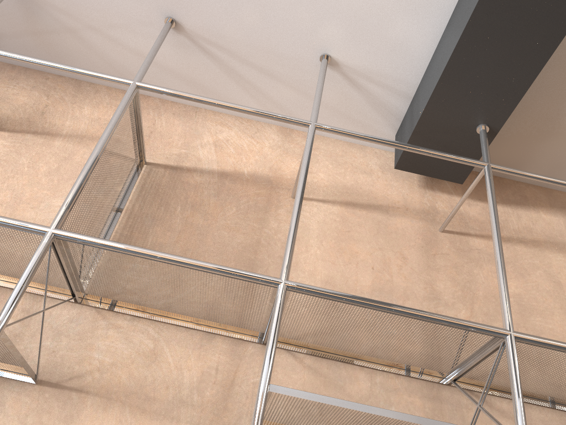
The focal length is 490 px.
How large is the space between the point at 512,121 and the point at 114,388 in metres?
1.62

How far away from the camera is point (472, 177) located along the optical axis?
2.03m

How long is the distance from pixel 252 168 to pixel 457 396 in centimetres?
104

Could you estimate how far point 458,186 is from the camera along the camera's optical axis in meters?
1.98

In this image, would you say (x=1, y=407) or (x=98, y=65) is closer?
(x=1, y=407)

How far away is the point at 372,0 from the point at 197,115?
820 mm

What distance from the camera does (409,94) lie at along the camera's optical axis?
181cm

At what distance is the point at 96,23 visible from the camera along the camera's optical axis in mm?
1791

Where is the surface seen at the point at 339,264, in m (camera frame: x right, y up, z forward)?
(0.19, -0.18, 1.67)

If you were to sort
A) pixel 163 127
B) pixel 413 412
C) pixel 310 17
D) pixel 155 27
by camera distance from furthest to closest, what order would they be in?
pixel 163 127 > pixel 155 27 > pixel 310 17 > pixel 413 412

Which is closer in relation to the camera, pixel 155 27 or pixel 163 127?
pixel 155 27

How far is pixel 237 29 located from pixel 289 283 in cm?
99

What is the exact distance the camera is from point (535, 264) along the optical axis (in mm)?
1802

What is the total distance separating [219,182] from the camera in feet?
5.92

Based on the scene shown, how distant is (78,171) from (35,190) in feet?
0.51

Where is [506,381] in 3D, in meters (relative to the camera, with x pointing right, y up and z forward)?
(0.64, -0.49, 1.41)

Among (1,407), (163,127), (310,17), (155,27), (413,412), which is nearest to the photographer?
(1,407)

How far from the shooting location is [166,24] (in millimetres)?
1706

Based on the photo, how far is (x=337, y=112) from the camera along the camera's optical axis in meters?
1.93

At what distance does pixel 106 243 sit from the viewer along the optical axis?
1158 mm

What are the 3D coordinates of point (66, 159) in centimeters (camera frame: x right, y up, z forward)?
(-78, 19, 176)

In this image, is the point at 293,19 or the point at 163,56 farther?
the point at 163,56

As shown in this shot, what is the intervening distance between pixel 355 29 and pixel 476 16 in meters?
0.42
